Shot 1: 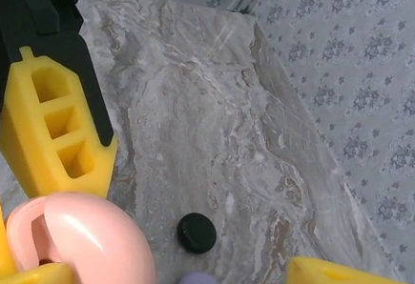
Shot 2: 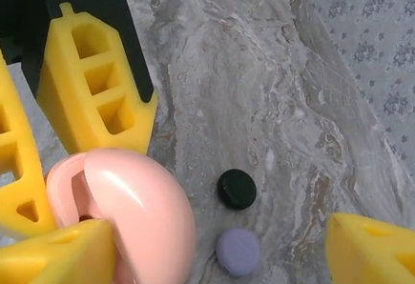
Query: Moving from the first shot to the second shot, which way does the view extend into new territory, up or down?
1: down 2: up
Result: 1
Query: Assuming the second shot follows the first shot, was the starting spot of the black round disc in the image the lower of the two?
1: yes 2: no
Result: 1
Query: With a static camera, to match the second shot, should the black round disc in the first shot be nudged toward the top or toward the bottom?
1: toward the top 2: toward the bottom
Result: 1
